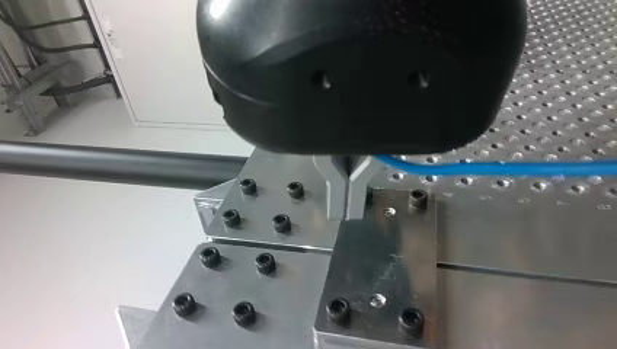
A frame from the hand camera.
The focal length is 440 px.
In the actual world, the point at x=333, y=246 is how far from the point at x=467, y=218?
around 3.0 inches

Check whether the point at x=467, y=218 lies at a greater depth than the point at x=106, y=92. Return a boolean.
false

distance camera the point at x=527, y=204
around 9.6 inches

Camera distance of the point at x=40, y=106?
around 73.2 inches

Would you say the point at x=374, y=265 lies more than 20 inches from where the camera is? Return a boolean.
false

